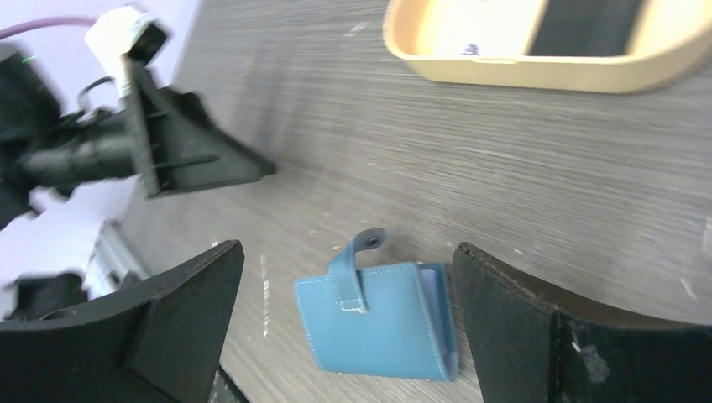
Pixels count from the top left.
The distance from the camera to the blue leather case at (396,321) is 0.227 meters.
